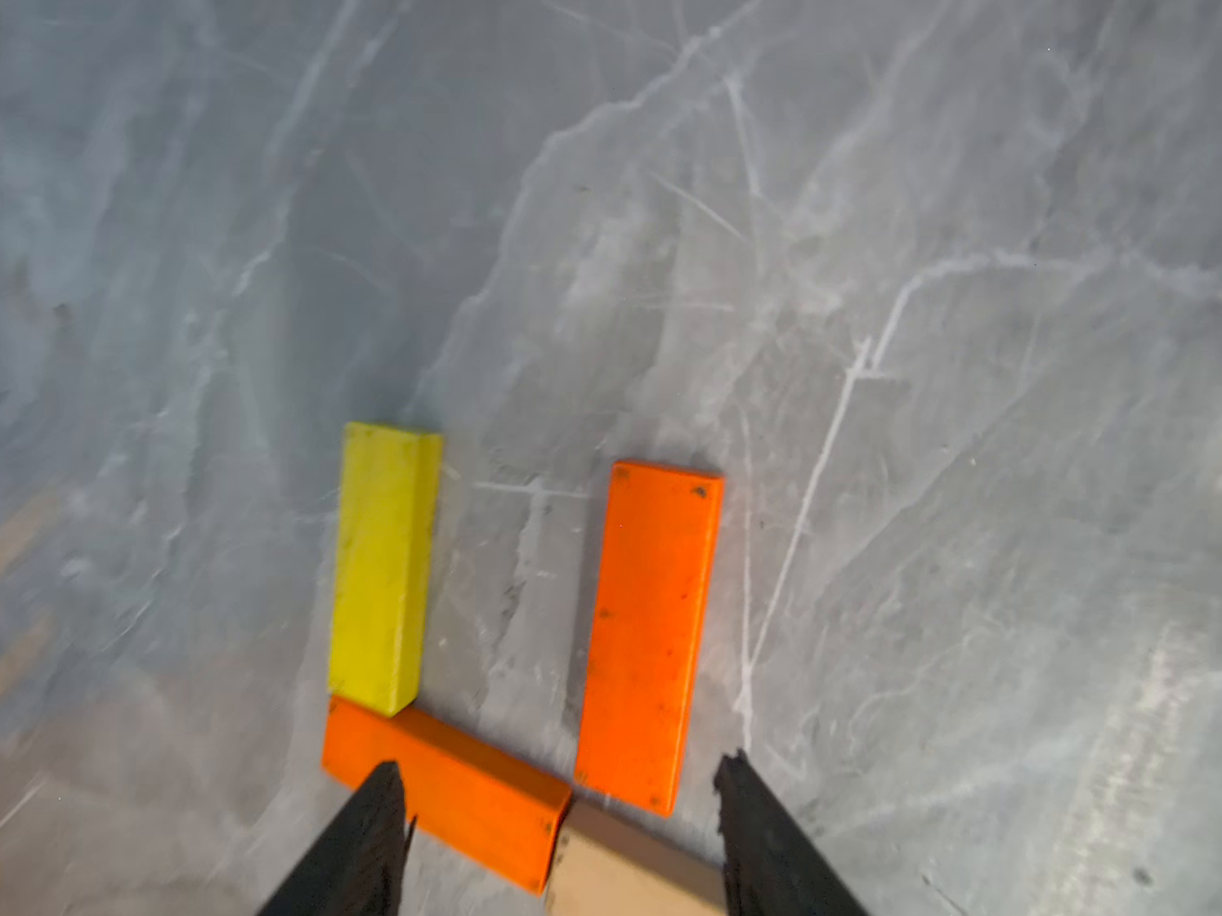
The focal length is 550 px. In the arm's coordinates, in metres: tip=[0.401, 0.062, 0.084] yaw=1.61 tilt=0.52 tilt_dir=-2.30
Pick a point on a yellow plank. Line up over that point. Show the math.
Yellow plank: at (387, 458)
Spot straight below the gripper: (652, 654)
Gap right in the image ≈ -0.088 m
Gap up in the image ≈ 0.047 m
Image right, in the arm's axes = (cos(yaw), sin(yaw)) = (cos(1.61), sin(1.61)) = (-0.039, 0.999)
Image up, in the arm's axes = (-sin(yaw), cos(yaw)) = (-0.999, -0.039)
Move = gap right × image right + gap up × image up = -0.088 × (-0.039, 0.999) + 0.047 × (-0.999, -0.039) = (-0.044, -0.090) m
New position = tip + move = (0.401, 0.062) + (-0.044, -0.090) = (0.357, -0.028) m
Length of the move = √((-0.044)² + (-0.090)²) = 0.100 m
Lined up before moving (within 0.02 m)? 0.100 ≥ 0.02, so no
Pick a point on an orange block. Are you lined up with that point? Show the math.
Orange block: at (664, 505)
Spot straight below the gripper: (652, 654)
Gap right in the image ≈ 0.002 m
Gap up in the image ≈ 0.039 m
Image right, in the arm's axes = (cos(yaw), sin(yaw)) = (cos(1.61), sin(1.61)) = (-0.039, 0.999)
Image up, in the arm's axes = (-sin(yaw), cos(yaw)) = (-0.999, -0.039)
Move = gap right × image right + gap up × image up = 0.002 × (-0.039, 0.999) + 0.039 × (-0.999, -0.039) = (-0.039, 0.000) m
New position = tip + move = (0.401, 0.062) + (-0.039, 0.000) = (0.362, 0.062) m
Length of the move = √((-0.039)² + 0.000²) = 0.039 m
Lined up (within 0.02 m)? 0.039 ≥ 0.02, so no
